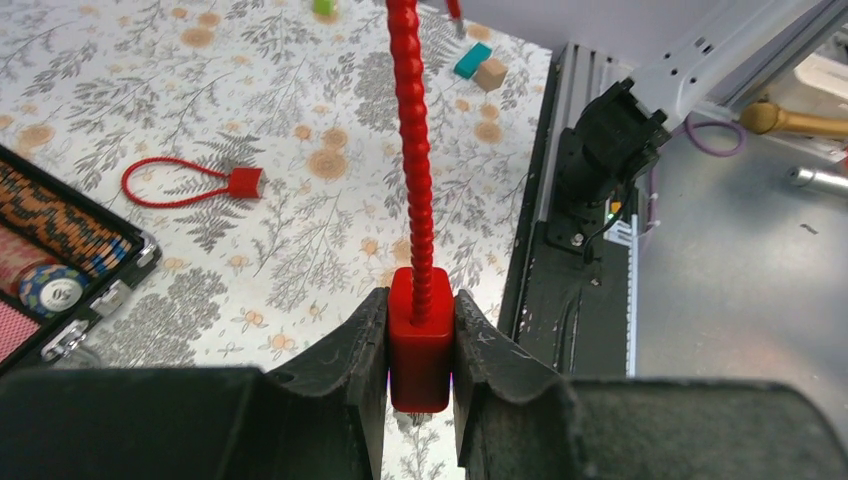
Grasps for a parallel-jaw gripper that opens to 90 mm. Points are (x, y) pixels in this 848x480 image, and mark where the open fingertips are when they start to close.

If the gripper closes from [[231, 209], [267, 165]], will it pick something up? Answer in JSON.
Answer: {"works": true}

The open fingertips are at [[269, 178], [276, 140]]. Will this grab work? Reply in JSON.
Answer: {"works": false, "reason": "finger_hits_object"}

